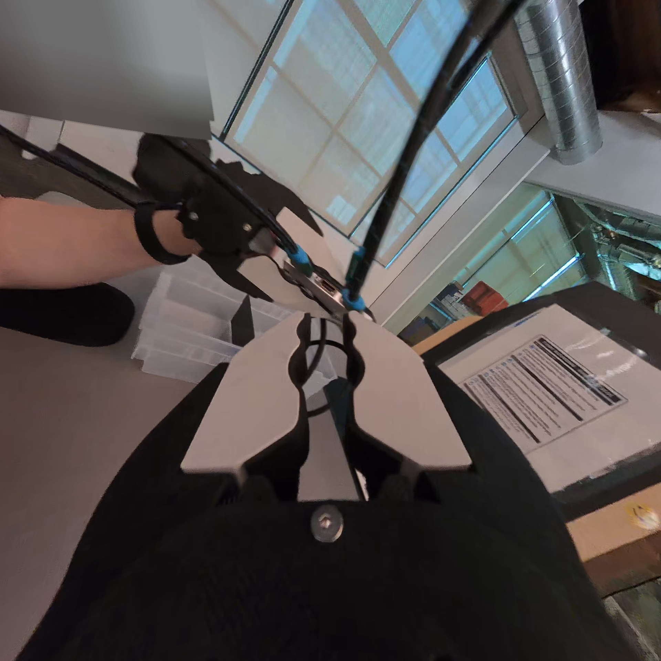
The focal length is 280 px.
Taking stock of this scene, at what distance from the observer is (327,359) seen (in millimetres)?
526

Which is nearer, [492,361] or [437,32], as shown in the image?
[492,361]

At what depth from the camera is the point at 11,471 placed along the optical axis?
234 mm

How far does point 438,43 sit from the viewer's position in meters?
2.404

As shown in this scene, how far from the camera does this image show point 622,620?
2319 millimetres

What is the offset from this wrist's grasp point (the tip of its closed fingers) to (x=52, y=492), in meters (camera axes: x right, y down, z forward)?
(-0.240, 0.148, 0.095)

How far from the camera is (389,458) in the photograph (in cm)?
6.6

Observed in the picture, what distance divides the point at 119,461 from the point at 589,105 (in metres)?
3.648

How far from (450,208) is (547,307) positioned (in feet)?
11.198

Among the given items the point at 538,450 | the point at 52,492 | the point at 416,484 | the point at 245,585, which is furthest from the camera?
the point at 538,450

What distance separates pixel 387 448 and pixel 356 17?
323.5cm

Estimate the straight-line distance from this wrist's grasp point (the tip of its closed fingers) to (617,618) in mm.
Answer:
4031

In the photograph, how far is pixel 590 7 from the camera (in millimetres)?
2174

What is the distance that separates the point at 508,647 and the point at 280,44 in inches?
121.32

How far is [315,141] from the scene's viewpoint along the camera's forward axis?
2.584 metres

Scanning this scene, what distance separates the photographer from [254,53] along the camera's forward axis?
210.8cm

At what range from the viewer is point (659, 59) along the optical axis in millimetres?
2250

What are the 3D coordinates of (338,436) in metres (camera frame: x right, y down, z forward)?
(0.016, 0.207, 0.540)

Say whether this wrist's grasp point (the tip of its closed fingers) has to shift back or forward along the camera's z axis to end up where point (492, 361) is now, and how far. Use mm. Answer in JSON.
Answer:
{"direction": "forward", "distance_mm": 301}

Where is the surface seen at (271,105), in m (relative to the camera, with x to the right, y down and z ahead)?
(-0.498, -1.888, 2.327)

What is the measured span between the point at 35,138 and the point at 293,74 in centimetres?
186.0

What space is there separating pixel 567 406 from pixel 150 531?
469 mm

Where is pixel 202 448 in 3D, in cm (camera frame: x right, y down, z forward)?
(-3.1, 2.9, 6.8)

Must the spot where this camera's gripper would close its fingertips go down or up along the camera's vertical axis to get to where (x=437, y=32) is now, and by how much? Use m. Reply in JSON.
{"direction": "up", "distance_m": 2.518}

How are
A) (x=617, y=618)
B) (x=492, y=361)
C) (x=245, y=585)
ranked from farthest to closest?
(x=617, y=618), (x=492, y=361), (x=245, y=585)

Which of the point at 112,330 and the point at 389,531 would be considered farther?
the point at 112,330
